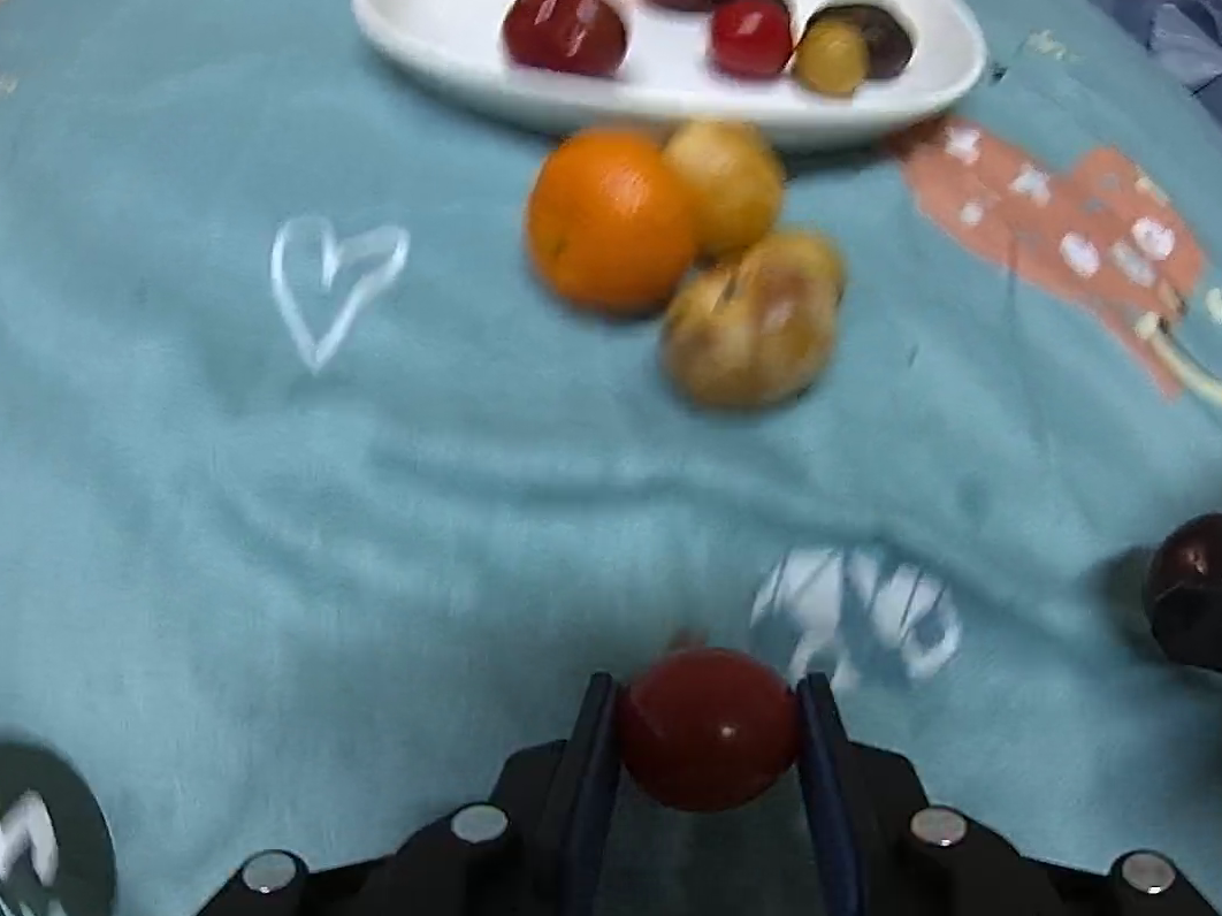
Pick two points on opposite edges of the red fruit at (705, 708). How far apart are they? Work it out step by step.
Physical size: about 2.8 cm
Endpoints: (697, 645), (720, 812)
Size in pixels = sqrt((720 - 697)^2 + (812 - 645)^2) = 169 px
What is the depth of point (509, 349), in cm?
16.7
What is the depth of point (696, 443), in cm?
16.2
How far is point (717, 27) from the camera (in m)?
0.209
